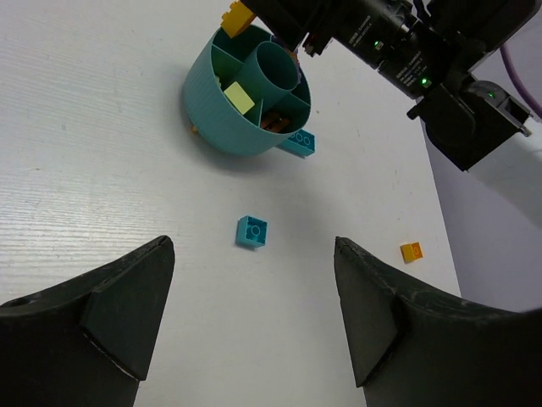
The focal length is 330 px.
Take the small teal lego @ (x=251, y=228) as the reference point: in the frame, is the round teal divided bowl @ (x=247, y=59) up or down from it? Up.
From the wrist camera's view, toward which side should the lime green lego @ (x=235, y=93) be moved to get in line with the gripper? Right.
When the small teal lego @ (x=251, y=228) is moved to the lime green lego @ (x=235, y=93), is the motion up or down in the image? Up.
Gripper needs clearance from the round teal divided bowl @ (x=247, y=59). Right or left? Right.
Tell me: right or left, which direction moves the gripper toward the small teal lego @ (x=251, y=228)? Left.
